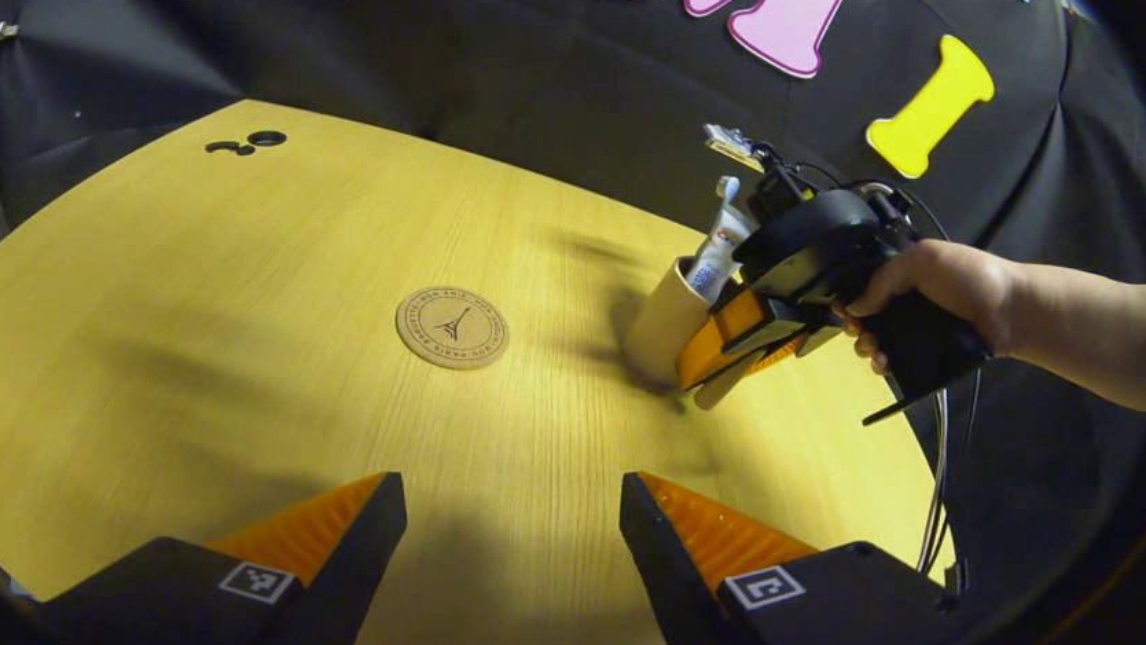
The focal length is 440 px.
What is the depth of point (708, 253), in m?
0.314
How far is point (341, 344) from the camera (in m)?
0.286
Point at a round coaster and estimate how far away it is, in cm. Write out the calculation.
Position in the image: (450, 323)
Edges: (397, 328), (506, 328)
Apparent span = 506 - 397 = 109 px
True span ≈ 8.6 cm
Distance from the camera = focal length × true span / apparent span = 440 × 8.6 / 109 = 34.7 cm
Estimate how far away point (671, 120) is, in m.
0.511
